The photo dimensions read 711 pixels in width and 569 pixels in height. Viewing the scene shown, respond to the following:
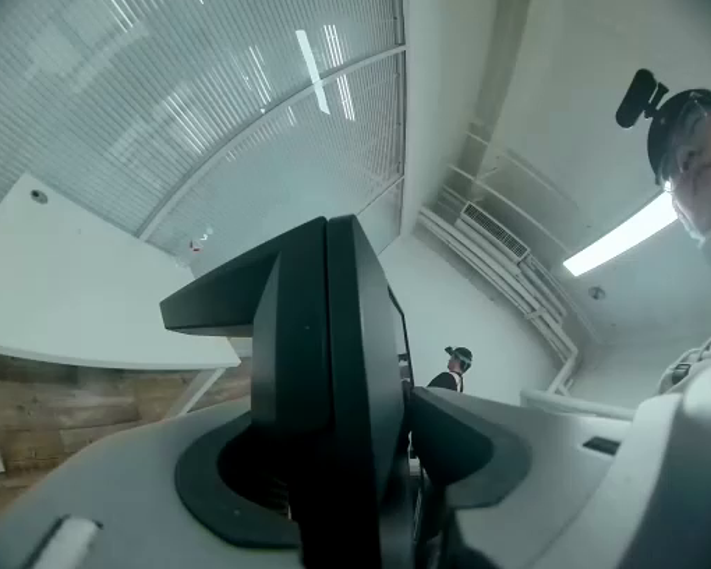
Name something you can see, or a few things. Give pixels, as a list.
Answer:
- telephone [328, 381]

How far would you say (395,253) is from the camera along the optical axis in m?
2.99

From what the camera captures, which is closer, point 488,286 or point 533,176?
point 533,176

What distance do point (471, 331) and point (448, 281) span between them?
78.8 centimetres

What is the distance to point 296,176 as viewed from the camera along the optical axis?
1.10m

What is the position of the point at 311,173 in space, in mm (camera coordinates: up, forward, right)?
(663, 1158, -258)

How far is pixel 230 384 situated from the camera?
4.899 feet

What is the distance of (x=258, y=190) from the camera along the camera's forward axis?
3.231 ft

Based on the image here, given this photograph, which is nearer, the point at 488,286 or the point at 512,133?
the point at 512,133

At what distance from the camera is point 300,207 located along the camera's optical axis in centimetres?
128.4

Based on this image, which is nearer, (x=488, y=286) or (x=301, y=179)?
(x=301, y=179)

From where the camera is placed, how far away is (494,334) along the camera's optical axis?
2692 mm

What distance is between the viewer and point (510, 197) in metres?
2.27

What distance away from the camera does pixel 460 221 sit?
2.47 metres

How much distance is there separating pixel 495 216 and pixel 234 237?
323.0cm

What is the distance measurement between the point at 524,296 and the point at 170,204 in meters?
3.33

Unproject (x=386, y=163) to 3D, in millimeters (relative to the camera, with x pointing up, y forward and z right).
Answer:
(999, 1602, 262)

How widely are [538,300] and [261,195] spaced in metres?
3.12
